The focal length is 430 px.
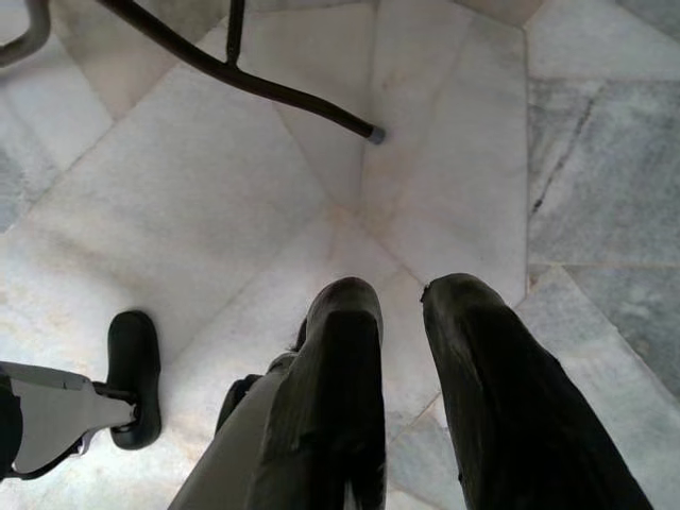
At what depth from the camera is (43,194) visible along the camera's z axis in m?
0.642

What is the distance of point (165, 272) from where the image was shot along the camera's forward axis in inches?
25.07

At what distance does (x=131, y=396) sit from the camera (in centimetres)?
60.5

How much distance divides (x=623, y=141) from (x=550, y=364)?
2.401ft

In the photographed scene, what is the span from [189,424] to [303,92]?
509 millimetres

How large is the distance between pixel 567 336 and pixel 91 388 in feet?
2.104

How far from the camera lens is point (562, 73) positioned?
653mm

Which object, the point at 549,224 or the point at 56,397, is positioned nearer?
the point at 56,397

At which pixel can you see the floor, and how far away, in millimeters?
[214,203], 643 millimeters

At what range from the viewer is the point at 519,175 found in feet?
2.123

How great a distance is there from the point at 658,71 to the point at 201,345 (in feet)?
2.651

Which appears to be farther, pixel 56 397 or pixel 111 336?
pixel 111 336

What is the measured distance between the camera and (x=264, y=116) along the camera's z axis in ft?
2.119

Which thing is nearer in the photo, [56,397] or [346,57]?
[56,397]

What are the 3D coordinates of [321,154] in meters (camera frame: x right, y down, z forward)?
(-0.029, -0.144, 0.645)

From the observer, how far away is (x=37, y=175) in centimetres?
64.3

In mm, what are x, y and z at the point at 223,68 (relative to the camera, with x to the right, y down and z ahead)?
(-141, -219, 515)

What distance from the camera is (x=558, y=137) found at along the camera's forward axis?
65.0cm
